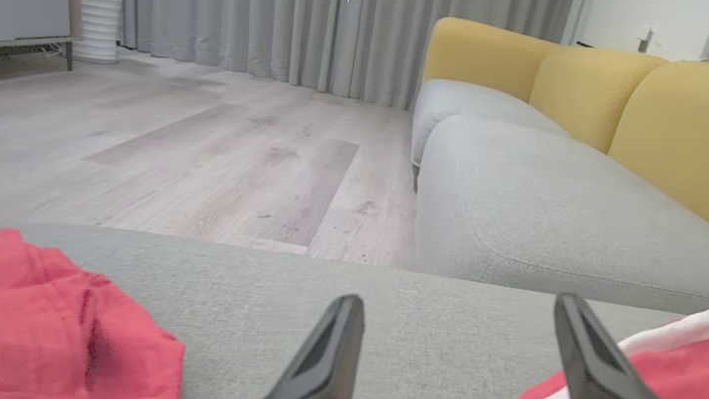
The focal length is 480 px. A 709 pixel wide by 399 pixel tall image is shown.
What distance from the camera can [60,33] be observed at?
260.2 cm

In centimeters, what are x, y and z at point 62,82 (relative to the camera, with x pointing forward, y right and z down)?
(247.1, -125.7, -49.6)

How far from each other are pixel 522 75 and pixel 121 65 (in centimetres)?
224.1

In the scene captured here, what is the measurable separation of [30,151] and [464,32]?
6.580 feet

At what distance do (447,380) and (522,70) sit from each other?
8.655ft

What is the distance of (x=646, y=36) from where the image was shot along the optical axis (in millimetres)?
2074

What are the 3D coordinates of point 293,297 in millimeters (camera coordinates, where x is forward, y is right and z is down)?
(342, -42, 68)

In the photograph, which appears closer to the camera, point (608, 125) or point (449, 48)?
point (608, 125)

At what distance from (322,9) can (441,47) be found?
114.1cm

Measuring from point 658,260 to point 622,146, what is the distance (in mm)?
1001

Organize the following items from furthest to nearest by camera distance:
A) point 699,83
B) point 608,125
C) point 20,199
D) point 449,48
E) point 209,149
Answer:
point 449,48
point 209,149
point 608,125
point 20,199
point 699,83

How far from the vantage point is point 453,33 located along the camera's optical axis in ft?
8.835

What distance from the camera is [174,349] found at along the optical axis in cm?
23.7

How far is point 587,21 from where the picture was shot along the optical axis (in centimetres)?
288.1

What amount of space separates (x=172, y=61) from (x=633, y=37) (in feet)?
9.181

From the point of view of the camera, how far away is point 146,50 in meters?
3.723

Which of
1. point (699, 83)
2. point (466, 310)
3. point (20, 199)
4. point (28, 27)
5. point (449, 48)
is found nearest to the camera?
point (466, 310)

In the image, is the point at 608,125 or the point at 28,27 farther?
the point at 28,27

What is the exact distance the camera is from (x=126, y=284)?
0.337 metres

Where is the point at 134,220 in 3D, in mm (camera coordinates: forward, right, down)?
(1277, -514, 56)

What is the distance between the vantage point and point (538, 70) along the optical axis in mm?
2603

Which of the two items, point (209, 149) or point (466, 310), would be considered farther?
point (209, 149)

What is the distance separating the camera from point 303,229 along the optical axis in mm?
1369
